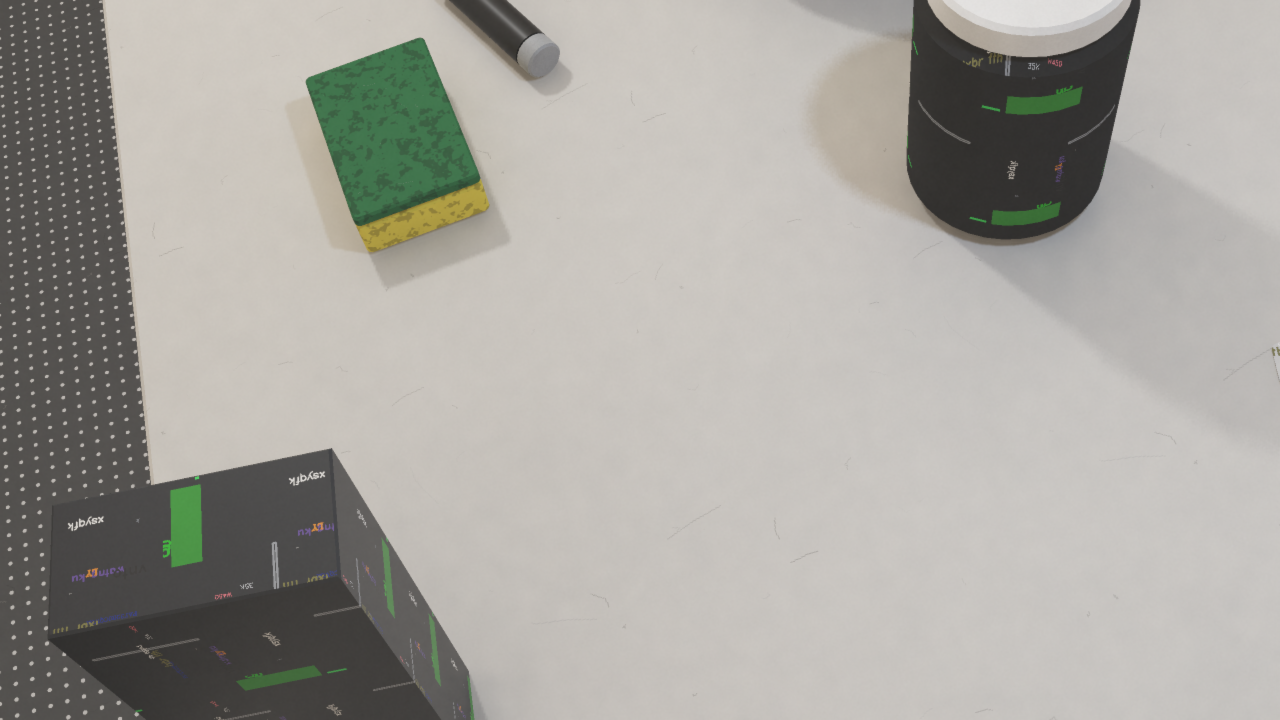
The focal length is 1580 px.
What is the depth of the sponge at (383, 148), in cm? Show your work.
Physical size ≈ 5.7 cm
Edge pixels: (334, 166), (457, 122)
Size in the image = √((457 − 334)² + (166 − 122)²) = 131 px
Distance from the camera = focal length × physical size ÷ size in the image = 1580 × 5.7 ÷ 131 = 68.7 cm
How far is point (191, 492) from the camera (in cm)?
42.8
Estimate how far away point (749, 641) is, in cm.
57.8
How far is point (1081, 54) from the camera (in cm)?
56.0
